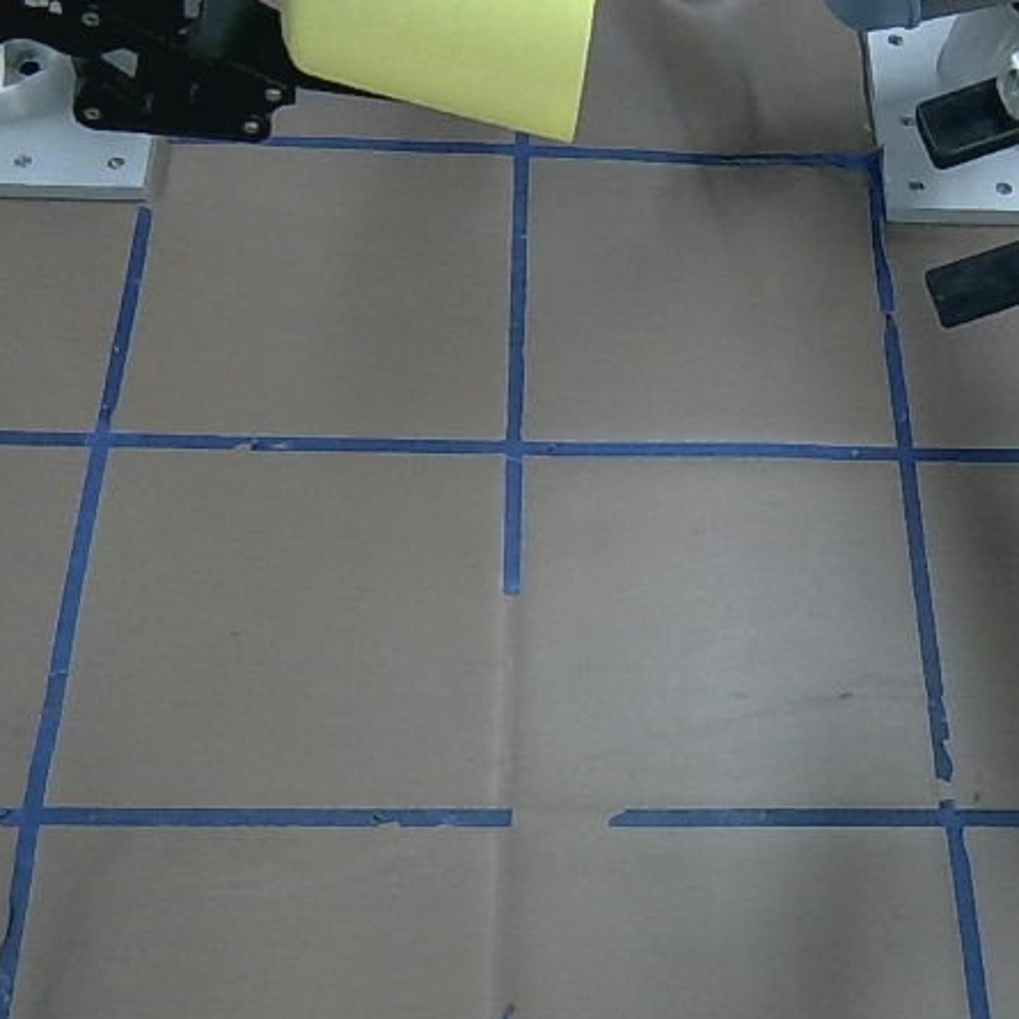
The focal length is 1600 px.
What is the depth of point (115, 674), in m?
0.884
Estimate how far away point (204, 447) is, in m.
0.957
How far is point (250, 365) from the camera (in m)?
0.991
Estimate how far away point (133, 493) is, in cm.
94.3
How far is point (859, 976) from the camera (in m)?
0.822
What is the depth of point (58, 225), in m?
1.040
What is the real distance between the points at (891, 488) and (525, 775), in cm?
28.8
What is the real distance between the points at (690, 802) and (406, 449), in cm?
28.0
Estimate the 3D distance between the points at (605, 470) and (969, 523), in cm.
22.0
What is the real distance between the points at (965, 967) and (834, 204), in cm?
52.5
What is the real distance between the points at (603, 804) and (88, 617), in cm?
31.1
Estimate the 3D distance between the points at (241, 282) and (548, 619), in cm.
31.8
